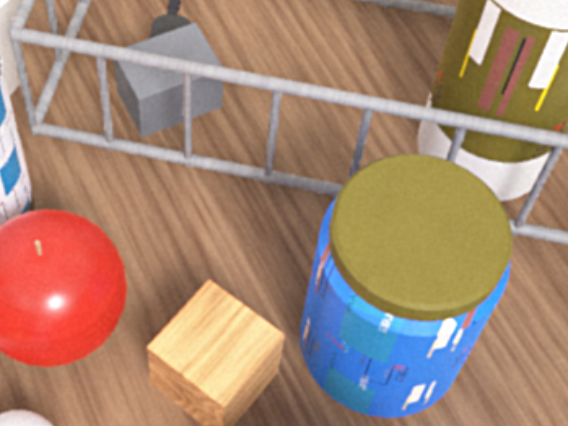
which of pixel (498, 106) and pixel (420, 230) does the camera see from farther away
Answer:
pixel (498, 106)
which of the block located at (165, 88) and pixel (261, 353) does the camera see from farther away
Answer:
block located at (165, 88)
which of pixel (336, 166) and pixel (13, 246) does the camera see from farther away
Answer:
pixel (336, 166)
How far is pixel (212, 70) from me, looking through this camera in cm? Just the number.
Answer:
53.0
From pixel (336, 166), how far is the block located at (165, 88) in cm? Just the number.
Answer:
10.9
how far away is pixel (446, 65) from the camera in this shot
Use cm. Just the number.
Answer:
55.8
